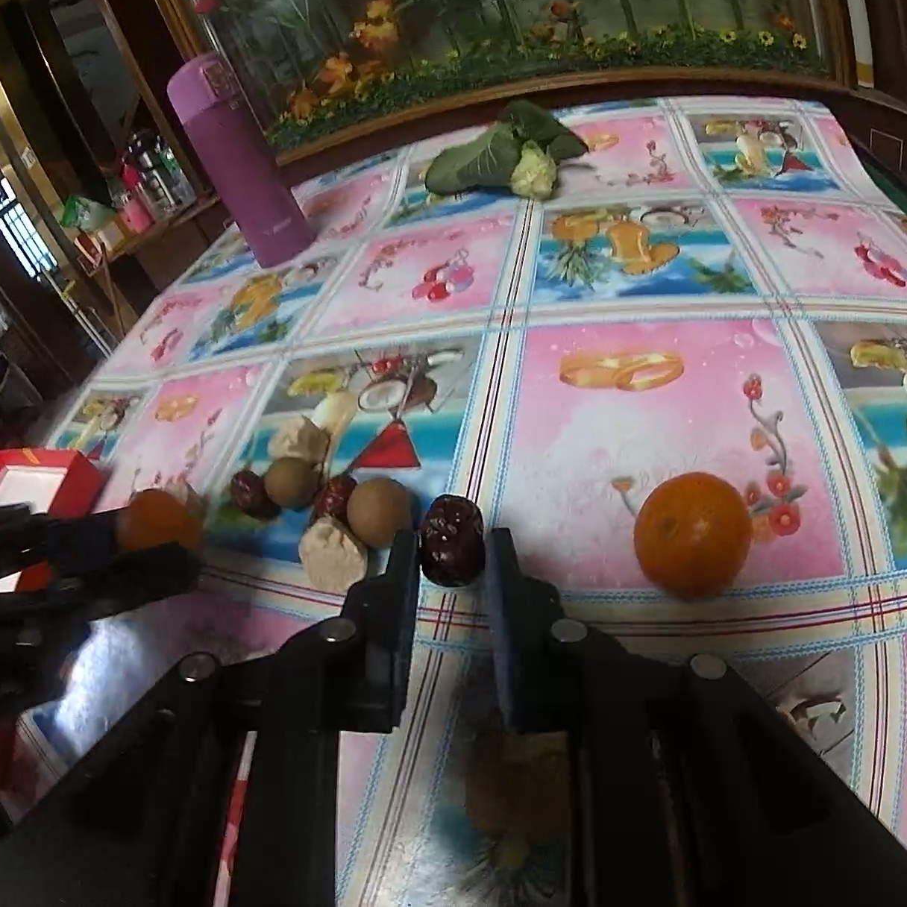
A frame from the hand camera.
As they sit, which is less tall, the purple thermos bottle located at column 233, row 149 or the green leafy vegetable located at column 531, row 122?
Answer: the green leafy vegetable
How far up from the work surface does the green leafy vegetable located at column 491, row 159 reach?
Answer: 0.054 m
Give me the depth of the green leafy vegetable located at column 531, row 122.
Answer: 0.297 m
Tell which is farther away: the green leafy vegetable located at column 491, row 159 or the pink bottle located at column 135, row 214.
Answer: the pink bottle
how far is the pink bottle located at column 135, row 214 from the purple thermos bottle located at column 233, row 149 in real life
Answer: 1.589 m
